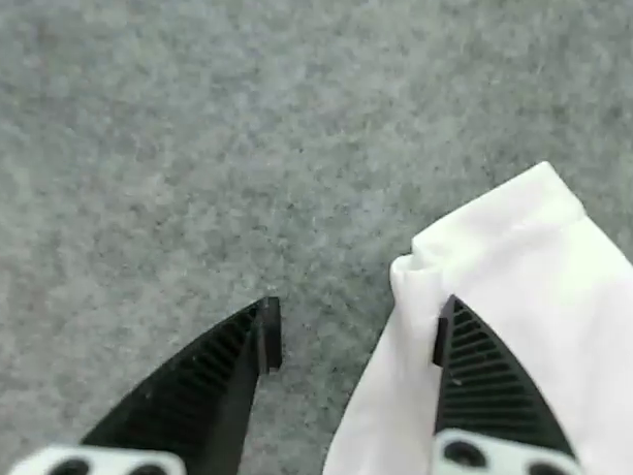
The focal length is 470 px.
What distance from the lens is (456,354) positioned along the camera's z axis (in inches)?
4.15

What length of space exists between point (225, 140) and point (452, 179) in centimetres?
6.3

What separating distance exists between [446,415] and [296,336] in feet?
0.17

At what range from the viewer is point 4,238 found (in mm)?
117

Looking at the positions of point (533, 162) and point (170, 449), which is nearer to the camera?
point (170, 449)

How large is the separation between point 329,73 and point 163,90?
4.3cm

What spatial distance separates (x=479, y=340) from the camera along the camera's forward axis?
0.362 ft

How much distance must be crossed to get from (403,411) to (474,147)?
0.245 ft

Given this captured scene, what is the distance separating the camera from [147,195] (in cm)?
12.1

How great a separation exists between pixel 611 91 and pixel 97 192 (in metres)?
0.14

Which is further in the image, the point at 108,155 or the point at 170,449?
the point at 108,155

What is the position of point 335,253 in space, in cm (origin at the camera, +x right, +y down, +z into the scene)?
(0.5, 0.4, 13.0)

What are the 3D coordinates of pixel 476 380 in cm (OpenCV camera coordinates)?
(3.2, 2.9, 9.7)

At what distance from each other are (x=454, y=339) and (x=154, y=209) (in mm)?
81

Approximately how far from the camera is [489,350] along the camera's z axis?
0.349 feet

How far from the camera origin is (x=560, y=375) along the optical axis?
133mm

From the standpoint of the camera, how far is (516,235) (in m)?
0.13

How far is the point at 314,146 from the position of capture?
0.13 metres

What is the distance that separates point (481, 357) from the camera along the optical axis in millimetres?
104

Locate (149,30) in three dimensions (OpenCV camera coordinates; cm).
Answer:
(-4.2, -5.2, 11.6)

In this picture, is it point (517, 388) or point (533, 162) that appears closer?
point (517, 388)
